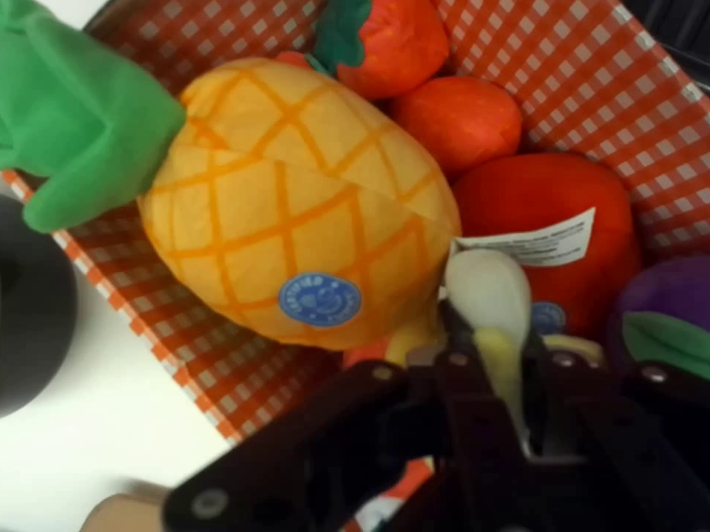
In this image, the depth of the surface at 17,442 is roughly 28.0 cm.
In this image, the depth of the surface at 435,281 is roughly 16.7 cm.
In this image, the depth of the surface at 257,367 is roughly 21.6 cm.
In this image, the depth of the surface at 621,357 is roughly 16.9 cm.
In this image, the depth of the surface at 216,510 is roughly 8.4 cm.
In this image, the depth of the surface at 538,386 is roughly 11.9 cm.
